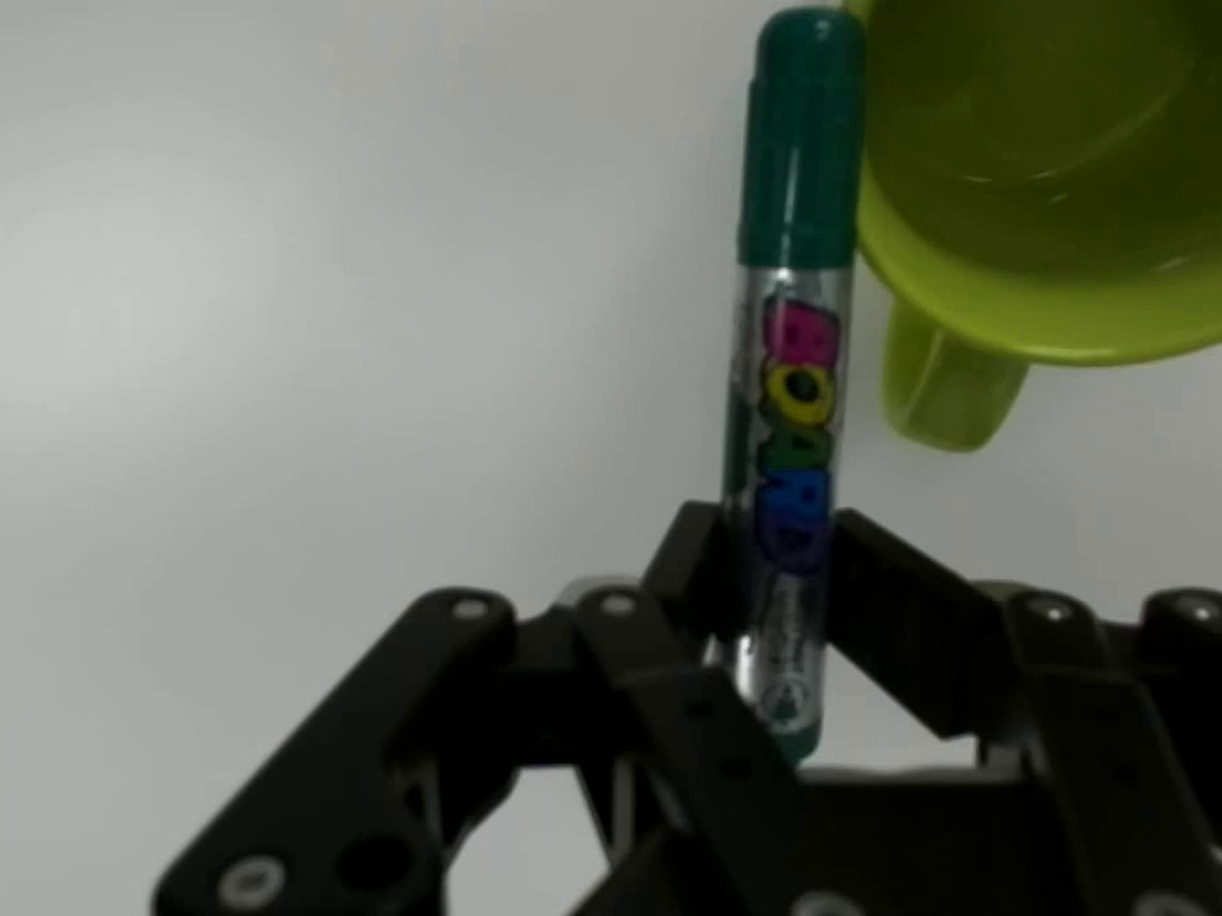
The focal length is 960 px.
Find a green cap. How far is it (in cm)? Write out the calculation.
Pixel: (806, 87)
Opposite edges: (747, 134), (861, 142)
Span in pixels = √((861 − 747)² + (142 − 134)²) = 114 px
Real span ≈ 1.6 cm
Distance from the camera = focal length × real span / span in pixels = 960 × 1.6 / 114 = 13.5 cm
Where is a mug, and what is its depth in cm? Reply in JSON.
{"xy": [1150, 156], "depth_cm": 20.9}
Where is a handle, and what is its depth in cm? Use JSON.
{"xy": [952, 382], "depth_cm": 18.0}
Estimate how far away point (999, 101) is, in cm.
22.3
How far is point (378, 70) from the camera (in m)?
0.25
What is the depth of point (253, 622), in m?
0.36
